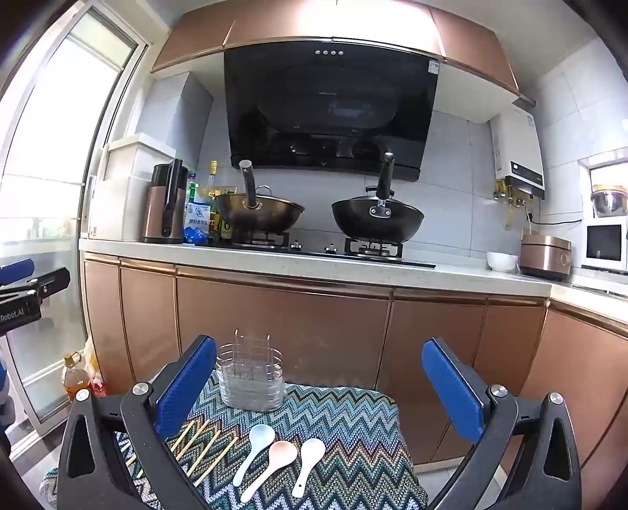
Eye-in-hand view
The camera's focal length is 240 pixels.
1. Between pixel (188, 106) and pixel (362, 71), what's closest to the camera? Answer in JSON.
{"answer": "pixel (362, 71)"}
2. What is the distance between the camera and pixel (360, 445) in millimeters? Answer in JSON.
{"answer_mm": 366}
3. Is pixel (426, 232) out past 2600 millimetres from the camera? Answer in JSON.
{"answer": false}
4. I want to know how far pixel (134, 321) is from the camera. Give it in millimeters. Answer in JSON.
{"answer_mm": 603}
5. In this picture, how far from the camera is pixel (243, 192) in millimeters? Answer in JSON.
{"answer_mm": 1111}
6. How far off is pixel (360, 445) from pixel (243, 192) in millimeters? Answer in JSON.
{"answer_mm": 1123}
